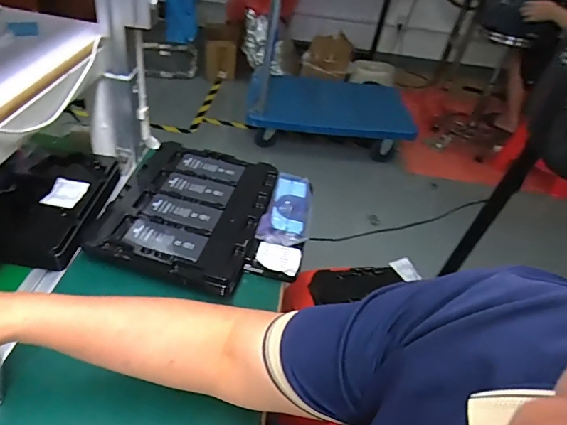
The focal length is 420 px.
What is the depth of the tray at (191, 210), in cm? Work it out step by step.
Opposite edges: (92, 222), (243, 275)
Real span ~ 24.8 cm
Span in the image = sqrt((243 - 92)**2 + (275 - 222)**2) = 160 px
Depth = focal length * real span / span in the image = 420 * 24.8 / 160 = 65.1 cm
